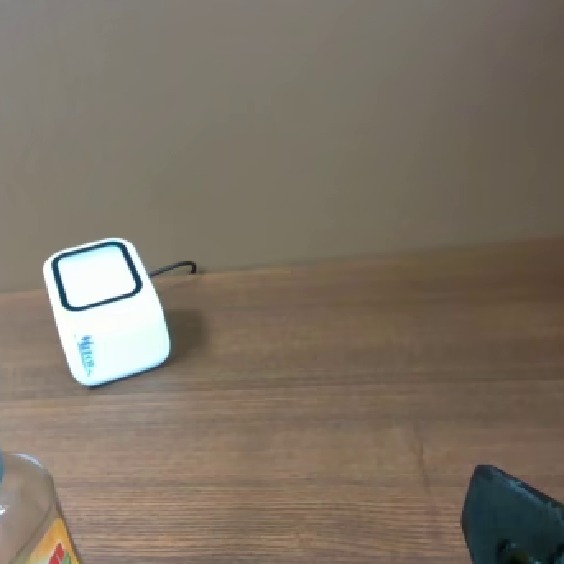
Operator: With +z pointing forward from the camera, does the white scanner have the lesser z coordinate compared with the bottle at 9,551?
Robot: no
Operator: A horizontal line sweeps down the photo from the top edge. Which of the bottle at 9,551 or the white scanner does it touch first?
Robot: the white scanner
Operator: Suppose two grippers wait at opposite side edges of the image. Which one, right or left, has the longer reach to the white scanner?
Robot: right
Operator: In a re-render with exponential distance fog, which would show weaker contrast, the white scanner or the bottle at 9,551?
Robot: the white scanner
